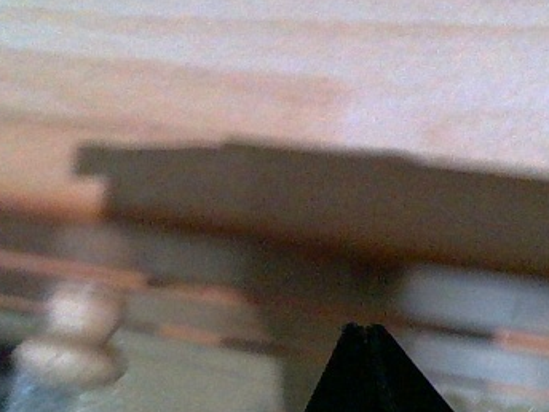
What's the depth of the spot at (404, 91) in this frame in centimeters?
18.1

I want to know how far the spot at (91, 34) is from the camera. Use centimeters.
20.9

which one closer to camera, the spot at (324, 265) or the spot at (511, 23)?
spot at (324, 265)

